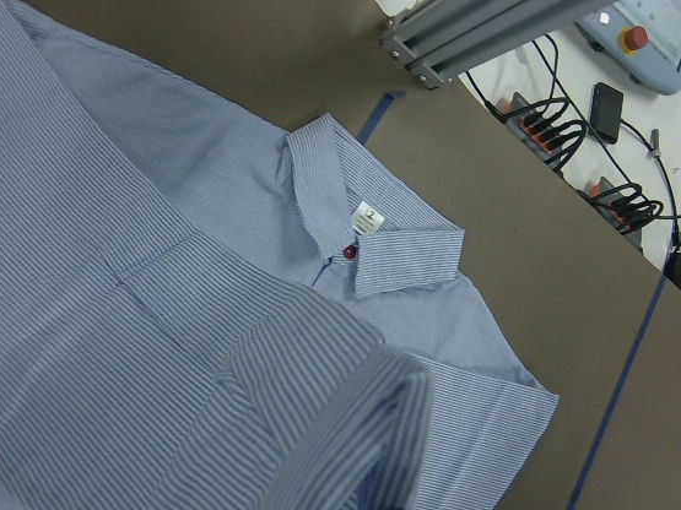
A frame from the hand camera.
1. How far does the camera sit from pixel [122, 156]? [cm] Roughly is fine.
It's about 39cm away.
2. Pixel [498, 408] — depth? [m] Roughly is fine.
0.52m, roughly.
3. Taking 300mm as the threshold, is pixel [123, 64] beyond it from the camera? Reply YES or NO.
YES.
